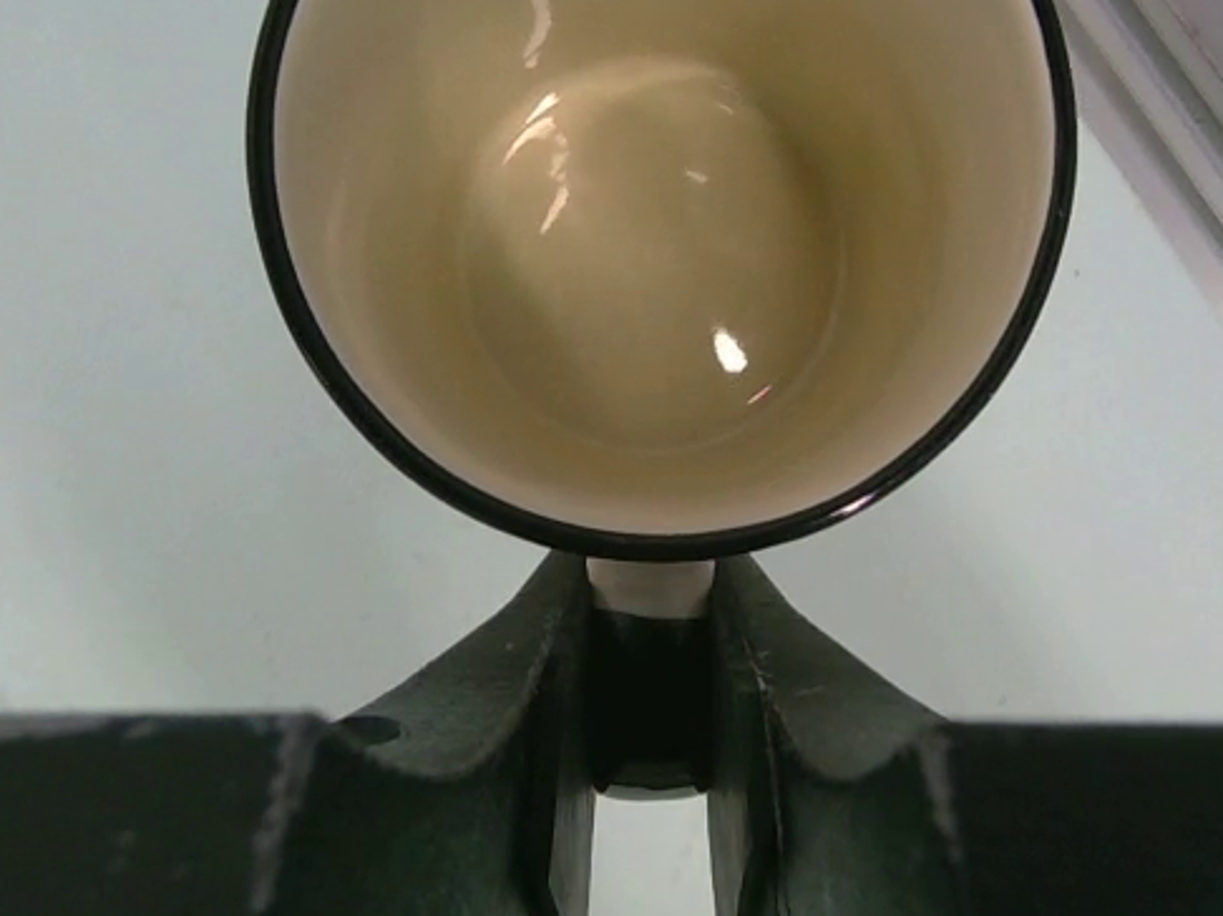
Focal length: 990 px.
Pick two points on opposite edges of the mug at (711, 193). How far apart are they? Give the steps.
True size ≈ 8.5 cm
Edges: (252, 193), (1070, 193)
Apparent size = 1070 - 252 = 818 px
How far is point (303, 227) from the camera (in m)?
0.106
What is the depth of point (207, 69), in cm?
36.1
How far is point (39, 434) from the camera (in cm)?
35.6
